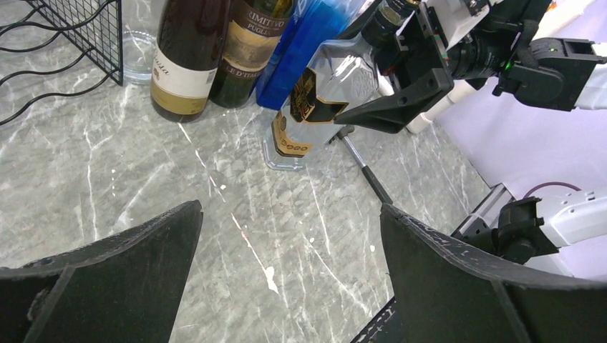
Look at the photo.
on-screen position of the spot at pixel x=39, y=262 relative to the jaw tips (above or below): below
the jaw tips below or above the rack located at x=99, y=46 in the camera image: below
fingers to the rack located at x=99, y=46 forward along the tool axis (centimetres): 31.8
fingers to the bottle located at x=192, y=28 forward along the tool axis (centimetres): 22.6
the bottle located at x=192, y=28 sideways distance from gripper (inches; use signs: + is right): -4.2
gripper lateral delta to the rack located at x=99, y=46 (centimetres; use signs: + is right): -27.7
